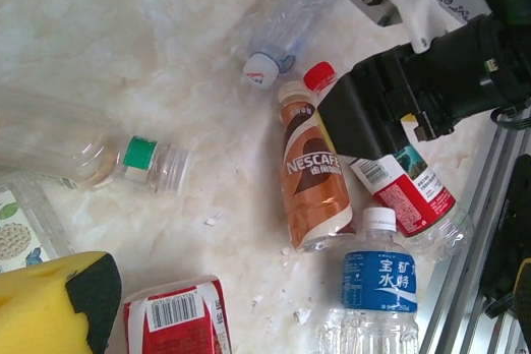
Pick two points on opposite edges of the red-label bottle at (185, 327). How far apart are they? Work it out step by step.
Physical span: about 6.5 cm
Edge pixels: (125, 336), (227, 321)
Span in the image = sqrt((227 - 125)^2 + (336 - 321)^2) = 103 px
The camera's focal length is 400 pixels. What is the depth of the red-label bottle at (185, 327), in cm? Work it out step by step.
Distance from the camera = focal length * physical span / span in the image = 400 * 6.5 / 103 = 25.2 cm
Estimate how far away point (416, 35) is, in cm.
25.4
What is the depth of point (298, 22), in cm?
43.1
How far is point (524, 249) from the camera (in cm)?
43.5
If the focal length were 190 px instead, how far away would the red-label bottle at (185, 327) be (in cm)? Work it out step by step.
Distance from the camera = focal length * physical span / span in the image = 190 * 6.5 / 103 = 12.0 cm
